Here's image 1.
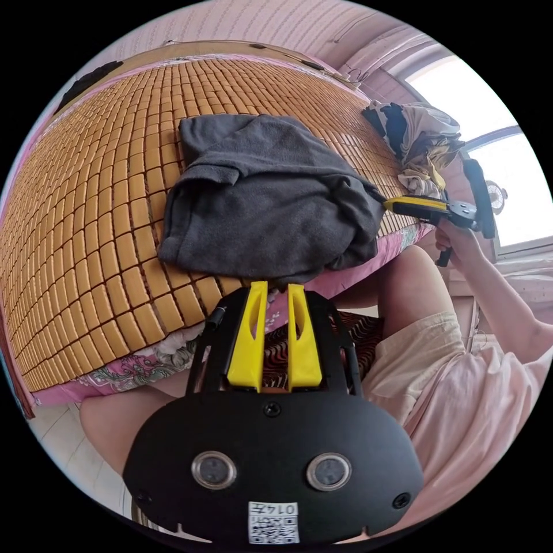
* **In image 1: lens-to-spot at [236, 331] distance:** 8 centimeters.
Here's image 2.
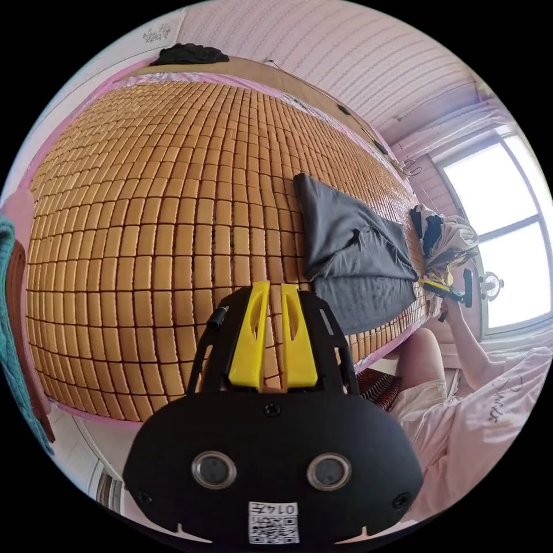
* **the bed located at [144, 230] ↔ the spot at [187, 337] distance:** 14 centimeters.
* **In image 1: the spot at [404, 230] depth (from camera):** 35 centimeters.
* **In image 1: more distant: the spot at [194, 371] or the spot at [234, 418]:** The spot at [194, 371].
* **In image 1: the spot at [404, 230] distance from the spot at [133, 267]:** 56 centimeters.
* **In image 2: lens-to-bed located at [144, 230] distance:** 15 centimeters.
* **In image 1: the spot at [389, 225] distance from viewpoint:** 30 centimeters.
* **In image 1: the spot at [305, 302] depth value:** 10 centimeters.
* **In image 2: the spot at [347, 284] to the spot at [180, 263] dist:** 27 centimeters.
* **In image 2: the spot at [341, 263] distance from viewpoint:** 28 centimeters.
